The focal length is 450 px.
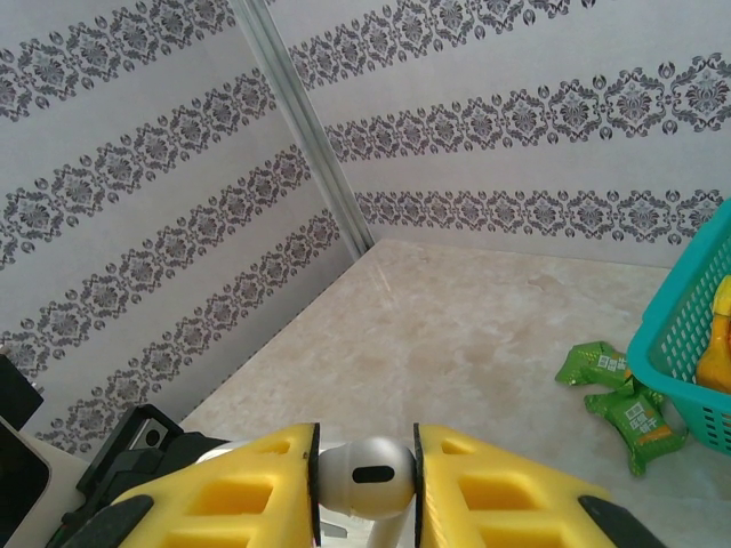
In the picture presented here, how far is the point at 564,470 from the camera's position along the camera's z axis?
0.389 m

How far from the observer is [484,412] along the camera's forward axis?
471 mm

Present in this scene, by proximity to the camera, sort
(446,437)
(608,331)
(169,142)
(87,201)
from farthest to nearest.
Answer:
(169,142)
(87,201)
(608,331)
(446,437)

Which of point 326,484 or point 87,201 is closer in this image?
point 326,484

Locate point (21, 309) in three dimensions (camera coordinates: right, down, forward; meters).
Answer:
(-0.438, 0.040, 0.565)

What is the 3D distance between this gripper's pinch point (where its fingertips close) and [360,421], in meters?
0.456

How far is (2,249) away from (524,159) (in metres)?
0.658

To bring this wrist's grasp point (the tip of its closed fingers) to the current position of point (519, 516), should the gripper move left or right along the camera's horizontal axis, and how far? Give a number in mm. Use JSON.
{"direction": "right", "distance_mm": 20}

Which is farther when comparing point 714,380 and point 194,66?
point 194,66

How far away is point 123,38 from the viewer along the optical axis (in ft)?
1.963

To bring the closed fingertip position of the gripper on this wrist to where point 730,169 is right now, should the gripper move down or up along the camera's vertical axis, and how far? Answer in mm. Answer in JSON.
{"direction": "up", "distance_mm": 141}

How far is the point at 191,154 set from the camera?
68.1 centimetres

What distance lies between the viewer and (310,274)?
0.858 meters

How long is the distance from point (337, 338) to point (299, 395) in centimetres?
10.9

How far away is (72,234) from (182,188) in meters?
0.161

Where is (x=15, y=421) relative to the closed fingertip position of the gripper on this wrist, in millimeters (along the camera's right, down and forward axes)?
(-148, 25, 94)

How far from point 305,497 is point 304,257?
2.574 feet

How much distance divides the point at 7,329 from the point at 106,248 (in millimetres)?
152

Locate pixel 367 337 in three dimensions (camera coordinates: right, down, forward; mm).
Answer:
(2, 85, 654)

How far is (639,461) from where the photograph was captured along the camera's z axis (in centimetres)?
36.3

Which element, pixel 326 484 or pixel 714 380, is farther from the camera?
pixel 714 380

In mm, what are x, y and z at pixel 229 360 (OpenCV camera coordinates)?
(-234, 139, 769)

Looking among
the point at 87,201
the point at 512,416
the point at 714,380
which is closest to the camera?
the point at 714,380

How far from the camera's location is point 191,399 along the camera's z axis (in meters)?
0.732

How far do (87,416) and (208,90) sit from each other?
51.0cm

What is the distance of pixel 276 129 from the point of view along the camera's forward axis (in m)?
0.770

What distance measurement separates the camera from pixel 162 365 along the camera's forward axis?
695mm
